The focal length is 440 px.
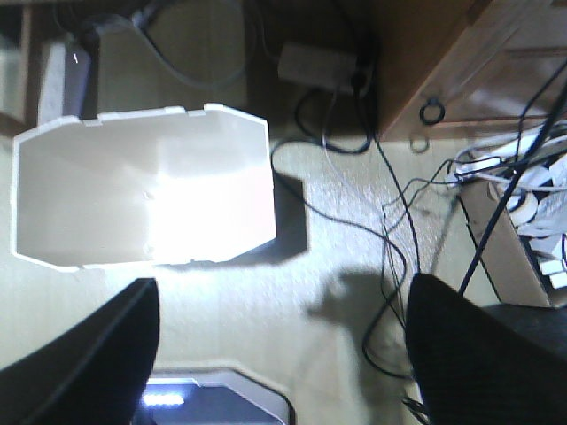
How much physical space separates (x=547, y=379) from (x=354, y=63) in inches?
39.93

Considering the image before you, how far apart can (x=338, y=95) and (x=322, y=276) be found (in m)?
0.426

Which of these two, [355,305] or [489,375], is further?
[355,305]

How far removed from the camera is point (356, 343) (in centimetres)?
95.9

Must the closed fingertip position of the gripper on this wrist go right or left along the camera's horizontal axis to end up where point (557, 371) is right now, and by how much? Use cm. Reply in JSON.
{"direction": "right", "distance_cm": 4.6}

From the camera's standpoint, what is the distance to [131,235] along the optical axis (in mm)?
832

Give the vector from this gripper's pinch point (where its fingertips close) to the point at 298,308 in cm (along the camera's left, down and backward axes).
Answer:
(-3.2, 21.3, -84.9)

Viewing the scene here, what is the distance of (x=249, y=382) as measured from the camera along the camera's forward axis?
3.036 ft

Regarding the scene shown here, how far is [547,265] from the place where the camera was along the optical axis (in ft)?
2.727

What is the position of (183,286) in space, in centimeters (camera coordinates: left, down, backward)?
(22.3, 19.6, -97.9)

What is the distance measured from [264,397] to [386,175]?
0.547 m

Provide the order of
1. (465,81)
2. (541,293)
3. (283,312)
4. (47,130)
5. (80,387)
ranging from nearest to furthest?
(80,387)
(47,130)
(465,81)
(541,293)
(283,312)

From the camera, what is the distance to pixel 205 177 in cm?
83.0

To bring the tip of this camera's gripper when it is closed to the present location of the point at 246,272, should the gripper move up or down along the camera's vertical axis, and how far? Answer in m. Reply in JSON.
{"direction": "down", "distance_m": 0.135}

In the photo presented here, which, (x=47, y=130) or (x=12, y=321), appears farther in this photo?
(x=12, y=321)

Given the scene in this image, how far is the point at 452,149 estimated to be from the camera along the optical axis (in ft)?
3.371

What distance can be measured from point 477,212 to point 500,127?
188 mm

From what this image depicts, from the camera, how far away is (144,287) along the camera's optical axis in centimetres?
10.6

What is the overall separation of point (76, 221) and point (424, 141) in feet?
2.459

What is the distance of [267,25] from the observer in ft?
3.514

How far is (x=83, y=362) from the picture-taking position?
75 millimetres

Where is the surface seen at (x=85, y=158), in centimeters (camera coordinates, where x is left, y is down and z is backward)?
(28.8, -5.8, -64.1)

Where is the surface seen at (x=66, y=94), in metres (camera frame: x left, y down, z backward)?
(0.489, -0.235, -0.990)

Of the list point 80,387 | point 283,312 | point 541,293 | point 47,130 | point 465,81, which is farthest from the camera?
point 283,312

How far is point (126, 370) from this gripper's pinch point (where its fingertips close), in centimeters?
4.3

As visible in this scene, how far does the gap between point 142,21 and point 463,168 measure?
83.9 cm

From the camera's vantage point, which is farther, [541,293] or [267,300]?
[267,300]
